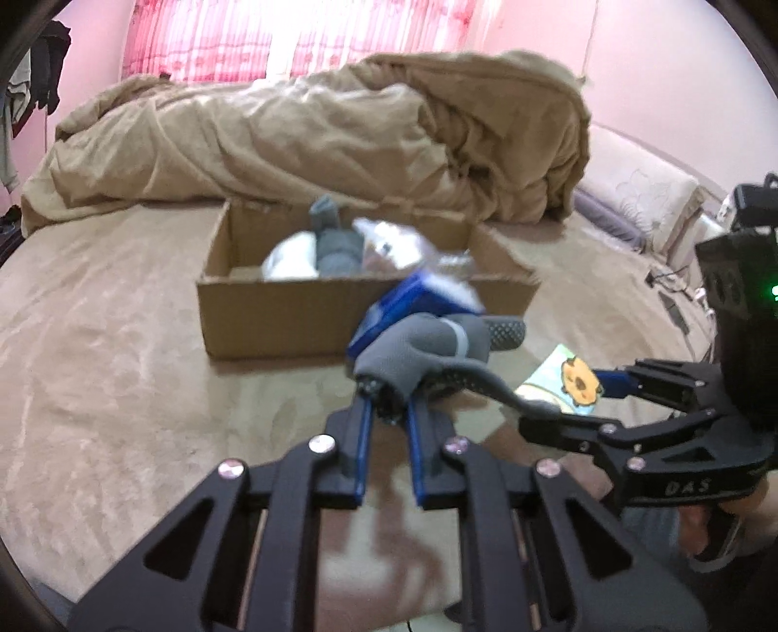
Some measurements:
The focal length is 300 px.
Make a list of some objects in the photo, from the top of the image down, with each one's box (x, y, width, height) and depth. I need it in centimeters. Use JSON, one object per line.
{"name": "beige blanket", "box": [22, 52, 567, 181], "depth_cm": 42.4}
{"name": "rolled gray sock", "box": [309, 196, 55, 81], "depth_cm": 22.8}
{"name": "cardboard box", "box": [197, 201, 342, 158], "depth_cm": 15.7}
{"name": "clear plastic bag", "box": [353, 218, 87, 55], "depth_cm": 18.5}
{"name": "blue plastic package", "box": [346, 268, 139, 92], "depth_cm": 15.0}

